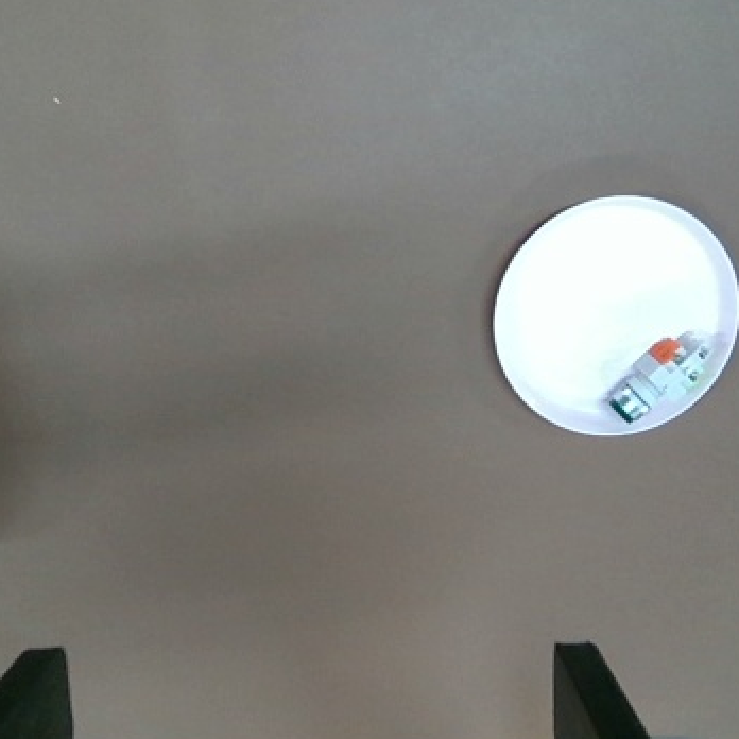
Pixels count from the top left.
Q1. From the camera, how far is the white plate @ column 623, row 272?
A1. 24.3 inches

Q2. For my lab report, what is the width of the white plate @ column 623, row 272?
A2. 7.3 inches

